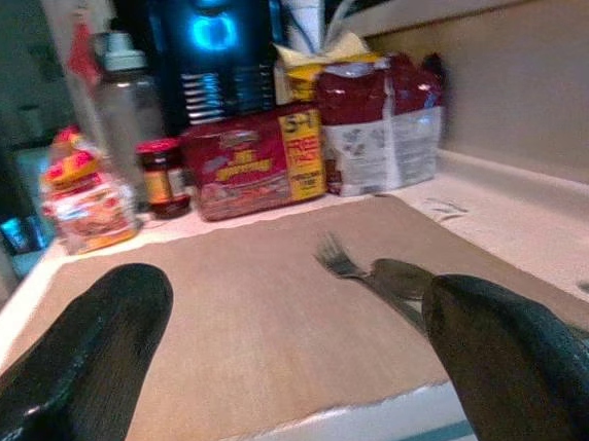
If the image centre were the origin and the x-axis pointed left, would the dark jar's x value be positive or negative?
Positive
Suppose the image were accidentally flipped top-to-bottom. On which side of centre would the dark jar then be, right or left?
Left
